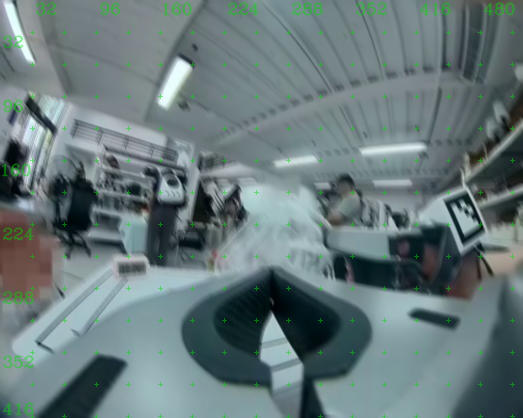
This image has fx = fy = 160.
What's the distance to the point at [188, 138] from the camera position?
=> 358cm.
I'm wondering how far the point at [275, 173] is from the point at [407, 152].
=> 353cm.
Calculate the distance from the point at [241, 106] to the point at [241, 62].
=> 96cm.
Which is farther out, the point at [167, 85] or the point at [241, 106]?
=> The point at [241, 106].
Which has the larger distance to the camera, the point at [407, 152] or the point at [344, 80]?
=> The point at [407, 152].
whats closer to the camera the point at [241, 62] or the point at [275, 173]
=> The point at [241, 62].
